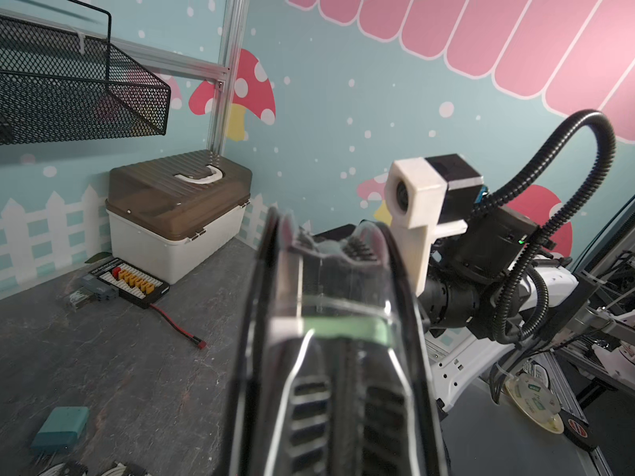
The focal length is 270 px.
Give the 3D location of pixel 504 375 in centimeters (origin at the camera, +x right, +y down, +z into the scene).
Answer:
(51.5, 35.2, 71.7)

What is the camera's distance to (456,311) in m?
0.232

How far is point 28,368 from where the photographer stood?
44.3cm

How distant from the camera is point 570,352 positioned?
3.212 ft

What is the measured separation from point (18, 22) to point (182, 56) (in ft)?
0.942

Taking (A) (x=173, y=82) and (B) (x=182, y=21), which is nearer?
(B) (x=182, y=21)

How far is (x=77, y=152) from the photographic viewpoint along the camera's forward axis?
0.549 meters

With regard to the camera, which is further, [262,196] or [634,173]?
[262,196]

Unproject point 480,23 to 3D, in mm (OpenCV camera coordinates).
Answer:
(327, -403, 508)

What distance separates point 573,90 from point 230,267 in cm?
86.5

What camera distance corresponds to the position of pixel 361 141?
2.219ft

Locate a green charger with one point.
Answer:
[348,331]

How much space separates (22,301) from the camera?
1.699ft

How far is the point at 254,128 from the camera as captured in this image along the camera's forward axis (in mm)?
790

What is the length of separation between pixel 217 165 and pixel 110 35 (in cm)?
32.7

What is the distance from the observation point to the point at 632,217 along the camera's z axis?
0.497 m

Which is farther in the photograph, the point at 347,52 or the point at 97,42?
the point at 347,52

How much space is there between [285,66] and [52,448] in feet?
2.612
